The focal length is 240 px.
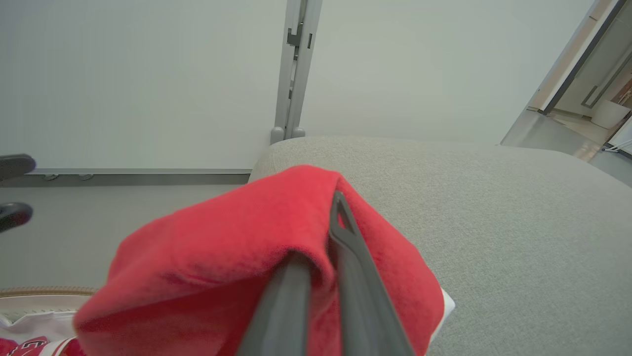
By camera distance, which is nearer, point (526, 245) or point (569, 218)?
point (526, 245)

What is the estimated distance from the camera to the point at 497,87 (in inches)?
34.54

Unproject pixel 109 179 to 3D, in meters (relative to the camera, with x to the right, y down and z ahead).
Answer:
(-0.632, 0.009, 0.725)

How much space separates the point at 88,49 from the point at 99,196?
38.8cm

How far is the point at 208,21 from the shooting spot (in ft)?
1.758

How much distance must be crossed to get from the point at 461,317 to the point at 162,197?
30.44 inches

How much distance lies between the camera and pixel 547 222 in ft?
1.248

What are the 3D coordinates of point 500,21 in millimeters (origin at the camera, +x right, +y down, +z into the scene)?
(565, -475, 714)

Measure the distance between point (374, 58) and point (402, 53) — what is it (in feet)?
0.292

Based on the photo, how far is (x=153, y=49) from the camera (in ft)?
1.764

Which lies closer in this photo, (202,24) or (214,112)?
(202,24)

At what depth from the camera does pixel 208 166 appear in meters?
0.758

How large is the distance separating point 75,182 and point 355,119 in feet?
2.854

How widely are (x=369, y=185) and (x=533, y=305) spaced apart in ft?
0.763

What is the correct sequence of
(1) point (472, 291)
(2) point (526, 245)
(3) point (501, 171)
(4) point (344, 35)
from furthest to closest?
(4) point (344, 35), (3) point (501, 171), (2) point (526, 245), (1) point (472, 291)

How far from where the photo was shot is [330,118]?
2.545 feet

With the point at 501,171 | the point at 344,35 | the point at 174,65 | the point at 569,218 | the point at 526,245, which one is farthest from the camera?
the point at 344,35

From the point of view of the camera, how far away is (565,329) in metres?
0.239

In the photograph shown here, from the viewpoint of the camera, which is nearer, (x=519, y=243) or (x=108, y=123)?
(x=519, y=243)

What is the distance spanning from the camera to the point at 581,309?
0.861 feet

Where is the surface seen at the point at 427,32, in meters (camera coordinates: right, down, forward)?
(0.321, -0.411, 0.682)

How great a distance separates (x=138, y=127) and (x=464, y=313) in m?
0.779

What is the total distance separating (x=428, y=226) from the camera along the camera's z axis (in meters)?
0.319
